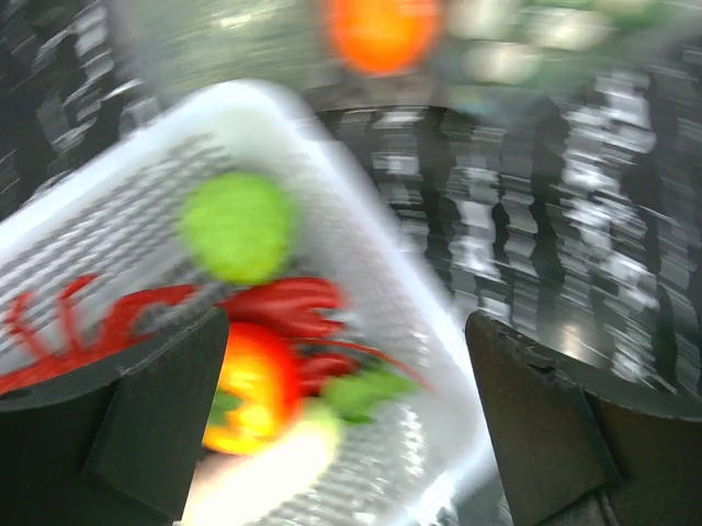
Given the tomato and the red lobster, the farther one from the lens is the red lobster.
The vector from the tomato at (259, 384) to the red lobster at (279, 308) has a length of 6 cm.
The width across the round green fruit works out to 8 cm.
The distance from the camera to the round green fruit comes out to 26 cm.
